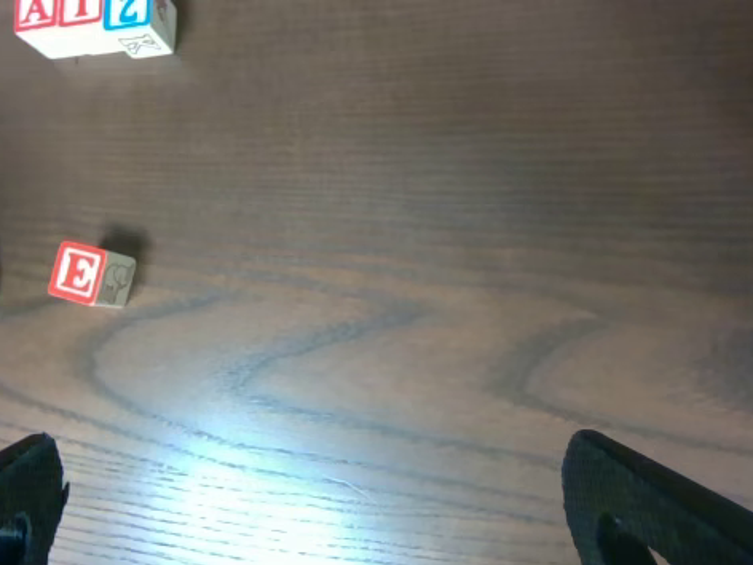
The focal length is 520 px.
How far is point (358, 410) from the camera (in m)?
0.266
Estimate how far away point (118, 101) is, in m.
0.314
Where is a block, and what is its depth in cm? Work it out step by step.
Position in the image: (74, 29)
Endpoints: (15, 29), (174, 29)
Span in pixels = 174 - 15 = 159 px
Actual span ≈ 9.3 cm
Distance = focal length · actual span / span in pixels = 520 · 9.3 / 159 = 30.4 cm
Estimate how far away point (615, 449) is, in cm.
8.3
